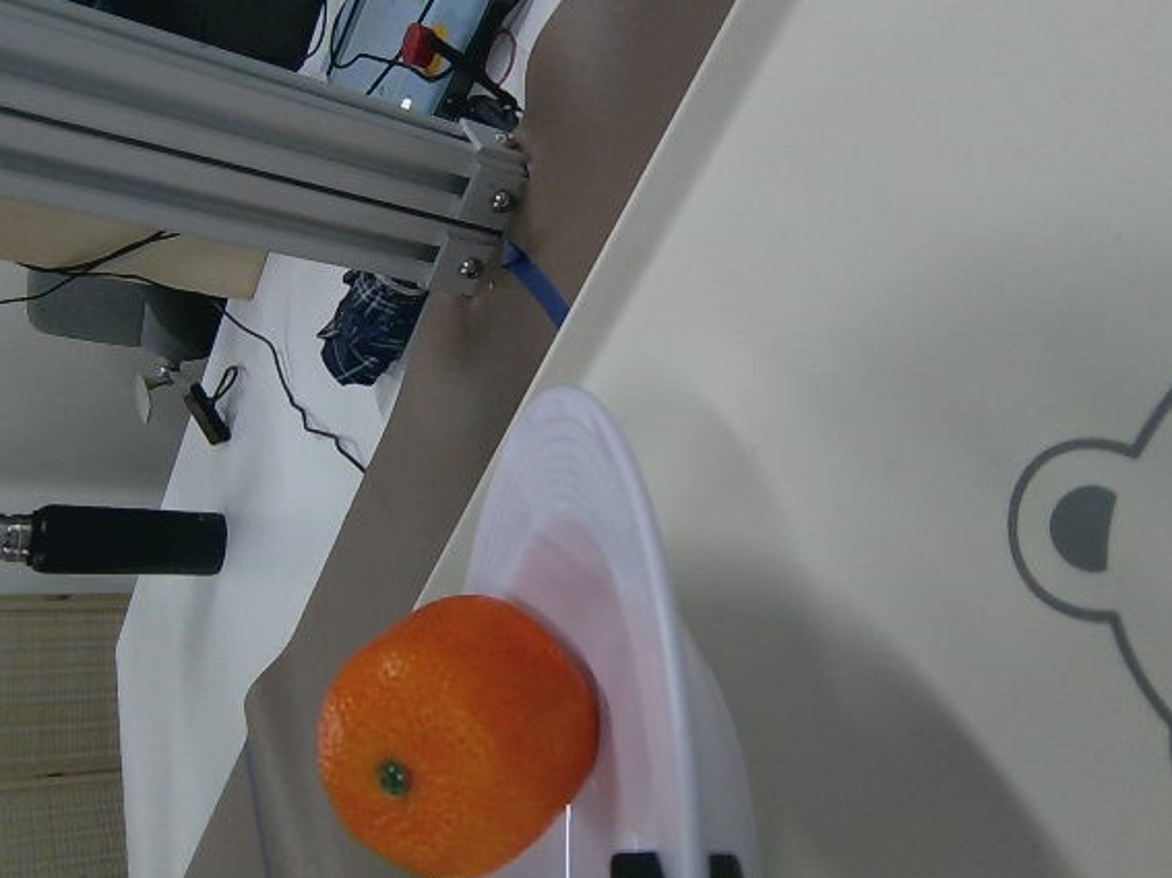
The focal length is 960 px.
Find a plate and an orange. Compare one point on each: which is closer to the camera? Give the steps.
Plate: at (567, 548), depth ~ 22.9 cm
Orange: at (457, 728), depth ~ 19.6 cm
Compare the depths: 19.6 < 22.9
Closer: orange
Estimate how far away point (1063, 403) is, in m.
0.200
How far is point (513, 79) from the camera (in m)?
0.647
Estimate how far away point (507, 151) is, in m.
0.389
